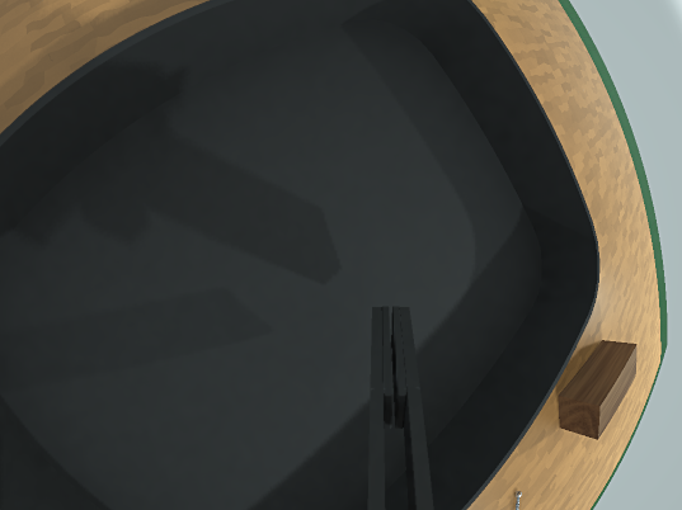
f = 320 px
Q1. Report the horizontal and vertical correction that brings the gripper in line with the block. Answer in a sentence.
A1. Slide 17 cm to the right and 12 cm down.

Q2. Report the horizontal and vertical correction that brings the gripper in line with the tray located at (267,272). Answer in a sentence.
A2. Slide 5 cm to the left and 1 cm up.

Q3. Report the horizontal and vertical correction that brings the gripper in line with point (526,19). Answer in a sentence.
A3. Slide 14 cm to the right and 17 cm up.

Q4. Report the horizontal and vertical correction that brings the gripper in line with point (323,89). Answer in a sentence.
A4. Slide 3 cm to the left and 8 cm up.

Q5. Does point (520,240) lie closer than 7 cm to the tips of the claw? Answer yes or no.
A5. No.

